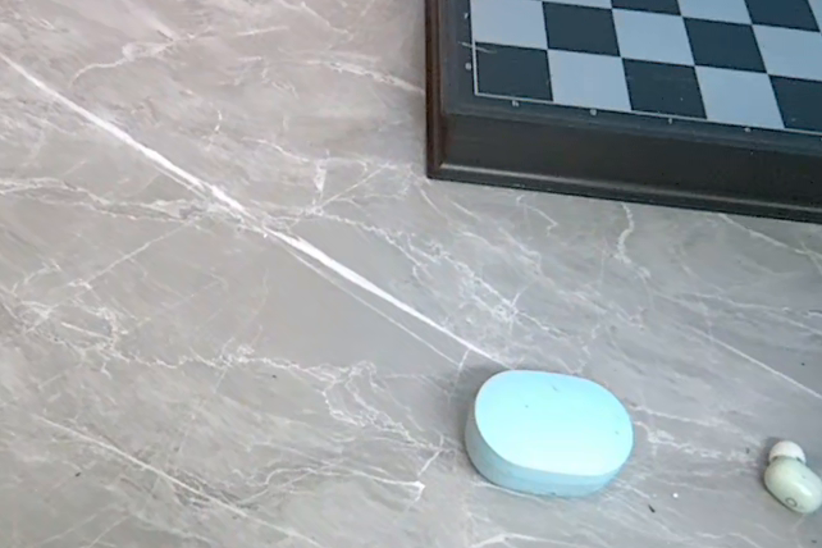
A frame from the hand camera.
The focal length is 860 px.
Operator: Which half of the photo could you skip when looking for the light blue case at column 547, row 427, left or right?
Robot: left
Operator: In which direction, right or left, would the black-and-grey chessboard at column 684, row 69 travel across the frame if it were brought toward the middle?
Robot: left
